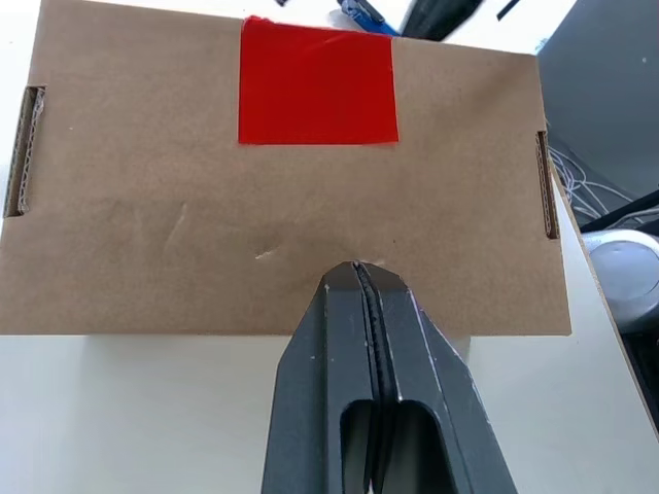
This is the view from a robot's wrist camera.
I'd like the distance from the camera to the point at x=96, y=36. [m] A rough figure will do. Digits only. 0.11
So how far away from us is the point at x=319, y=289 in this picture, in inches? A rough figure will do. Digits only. 3
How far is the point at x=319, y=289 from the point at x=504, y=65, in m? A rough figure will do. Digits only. 0.10
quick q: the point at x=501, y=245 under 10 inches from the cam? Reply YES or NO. YES
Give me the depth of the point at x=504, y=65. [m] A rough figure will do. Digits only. 0.13
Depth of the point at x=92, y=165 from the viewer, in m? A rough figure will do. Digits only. 0.11
